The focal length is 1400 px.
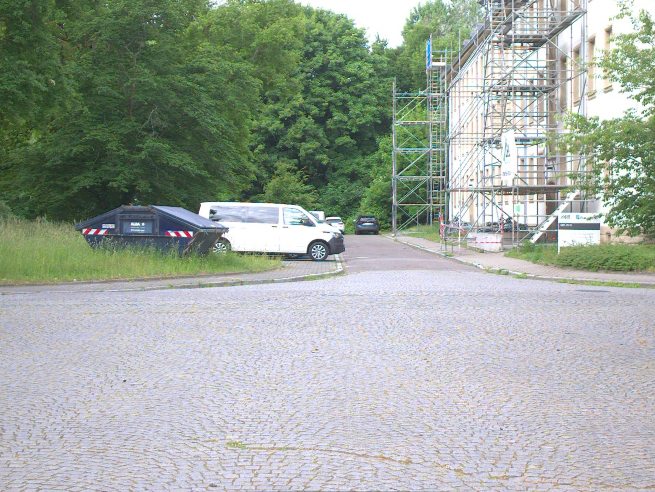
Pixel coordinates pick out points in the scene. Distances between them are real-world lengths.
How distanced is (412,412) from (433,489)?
3008mm

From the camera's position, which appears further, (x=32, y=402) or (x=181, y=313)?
(x=181, y=313)

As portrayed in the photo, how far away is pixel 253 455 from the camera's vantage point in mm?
8890

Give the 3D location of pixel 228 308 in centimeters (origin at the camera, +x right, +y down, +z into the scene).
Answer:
(-155, 97, 2194)

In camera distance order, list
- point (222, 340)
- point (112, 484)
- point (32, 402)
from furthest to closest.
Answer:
point (222, 340)
point (32, 402)
point (112, 484)

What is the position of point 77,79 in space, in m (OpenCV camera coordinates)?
(-9.28, -6.13, 52.12)

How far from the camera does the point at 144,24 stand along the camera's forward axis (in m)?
63.7

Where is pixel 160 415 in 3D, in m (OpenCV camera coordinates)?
(-1.24, 1.25, 10.45)

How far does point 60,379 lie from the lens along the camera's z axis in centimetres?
1287

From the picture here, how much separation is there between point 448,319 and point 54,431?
1055 centimetres

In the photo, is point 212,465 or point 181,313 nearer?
point 212,465

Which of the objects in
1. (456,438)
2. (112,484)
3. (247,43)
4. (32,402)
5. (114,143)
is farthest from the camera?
(247,43)

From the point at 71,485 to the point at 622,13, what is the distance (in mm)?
41696

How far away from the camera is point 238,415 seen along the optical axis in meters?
10.6

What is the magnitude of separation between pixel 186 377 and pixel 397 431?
366cm

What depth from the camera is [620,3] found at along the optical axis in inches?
1851

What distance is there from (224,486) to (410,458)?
141 centimetres

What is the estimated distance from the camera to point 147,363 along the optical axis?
46.4 ft

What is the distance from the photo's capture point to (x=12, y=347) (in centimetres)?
1608

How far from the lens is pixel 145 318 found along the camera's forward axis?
20.0 m

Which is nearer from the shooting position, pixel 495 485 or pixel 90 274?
pixel 495 485

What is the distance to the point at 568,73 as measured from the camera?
5524 centimetres

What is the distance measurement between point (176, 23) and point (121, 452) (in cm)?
5689
